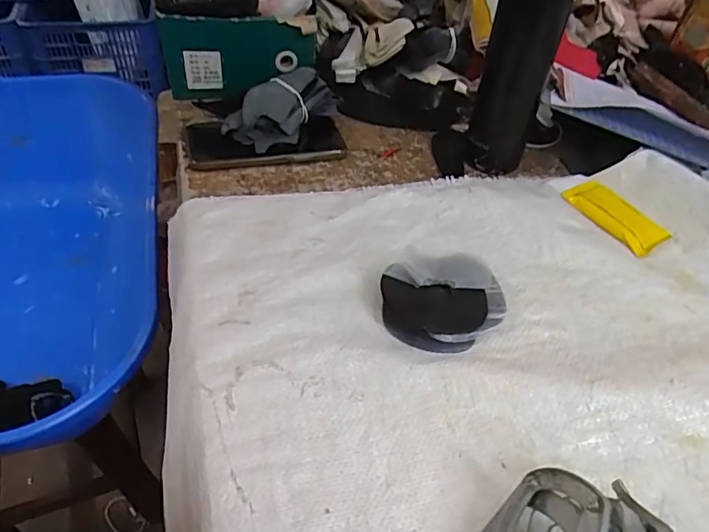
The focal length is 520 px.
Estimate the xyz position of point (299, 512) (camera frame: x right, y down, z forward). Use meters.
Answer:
(-0.032, 0.143, 0.304)

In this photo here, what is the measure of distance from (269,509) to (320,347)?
0.390 ft

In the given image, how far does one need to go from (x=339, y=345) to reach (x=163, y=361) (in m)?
0.975

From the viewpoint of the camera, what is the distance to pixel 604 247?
1.625ft

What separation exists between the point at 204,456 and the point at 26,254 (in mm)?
604

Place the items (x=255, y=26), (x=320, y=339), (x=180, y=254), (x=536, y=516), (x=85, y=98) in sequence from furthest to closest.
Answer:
(x=85, y=98) → (x=255, y=26) → (x=180, y=254) → (x=320, y=339) → (x=536, y=516)

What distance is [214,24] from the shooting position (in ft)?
1.875

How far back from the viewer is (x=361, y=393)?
14.33 inches

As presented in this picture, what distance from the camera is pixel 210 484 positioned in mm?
312

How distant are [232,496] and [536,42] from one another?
46.6cm

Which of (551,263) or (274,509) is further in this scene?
(551,263)

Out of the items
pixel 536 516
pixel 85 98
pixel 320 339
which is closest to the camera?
pixel 536 516

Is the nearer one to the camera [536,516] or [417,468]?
[536,516]

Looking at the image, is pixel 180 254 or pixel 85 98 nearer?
pixel 180 254

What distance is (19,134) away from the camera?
799 mm

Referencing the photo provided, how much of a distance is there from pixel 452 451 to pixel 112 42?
1.790 metres

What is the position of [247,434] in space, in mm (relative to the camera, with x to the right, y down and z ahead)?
(-68, 108, 334)

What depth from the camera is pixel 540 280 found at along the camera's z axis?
0.463 metres

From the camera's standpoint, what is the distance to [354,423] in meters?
0.349

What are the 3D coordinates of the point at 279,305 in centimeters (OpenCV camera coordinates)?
(-6.0, 3.1, 41.3)

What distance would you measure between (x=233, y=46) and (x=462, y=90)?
28.8 cm

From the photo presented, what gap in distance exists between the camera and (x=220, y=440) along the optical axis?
1.086ft

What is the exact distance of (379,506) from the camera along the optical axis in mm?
312
